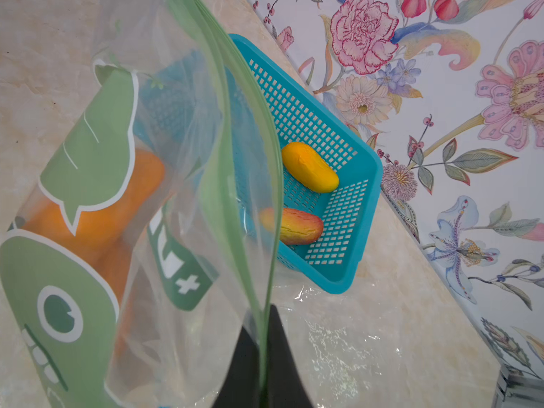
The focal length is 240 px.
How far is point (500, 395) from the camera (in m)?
0.491
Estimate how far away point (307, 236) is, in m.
0.368
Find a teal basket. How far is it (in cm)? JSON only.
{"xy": [327, 260], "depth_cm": 34.9}
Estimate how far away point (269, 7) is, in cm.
64.4
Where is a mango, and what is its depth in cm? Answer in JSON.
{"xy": [306, 166], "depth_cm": 42.8}
